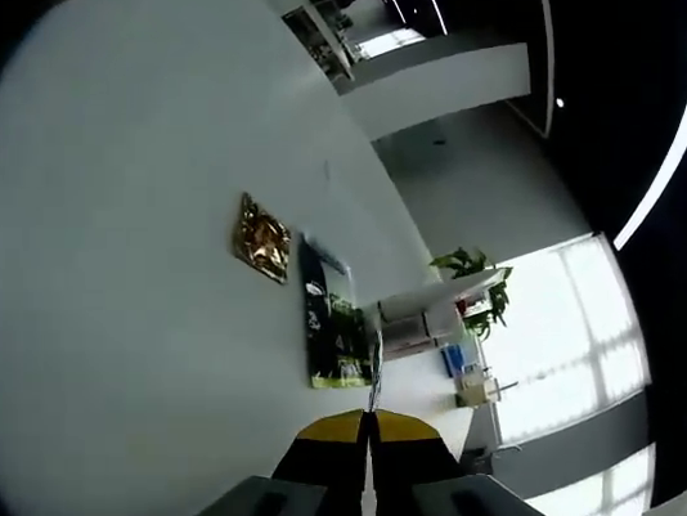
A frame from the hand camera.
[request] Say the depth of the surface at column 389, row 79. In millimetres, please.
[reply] 2013 mm
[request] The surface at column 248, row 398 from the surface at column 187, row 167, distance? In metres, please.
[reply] 0.153 m
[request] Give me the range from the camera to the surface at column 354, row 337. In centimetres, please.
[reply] 28.6 cm
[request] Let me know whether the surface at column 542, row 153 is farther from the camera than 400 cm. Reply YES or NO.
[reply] NO
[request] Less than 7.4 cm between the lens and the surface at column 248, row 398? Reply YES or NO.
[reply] NO
